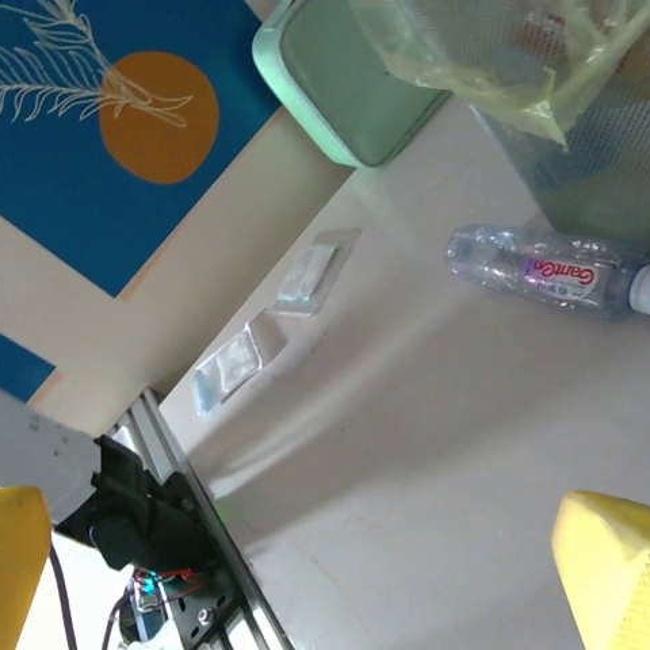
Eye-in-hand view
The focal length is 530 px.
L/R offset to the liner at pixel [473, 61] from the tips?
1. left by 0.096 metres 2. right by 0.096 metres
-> 2
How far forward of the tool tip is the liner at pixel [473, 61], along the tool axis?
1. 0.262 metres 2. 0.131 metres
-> 1
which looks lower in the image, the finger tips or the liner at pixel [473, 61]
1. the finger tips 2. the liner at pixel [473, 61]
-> 1
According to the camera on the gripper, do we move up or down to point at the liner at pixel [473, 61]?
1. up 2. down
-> 1
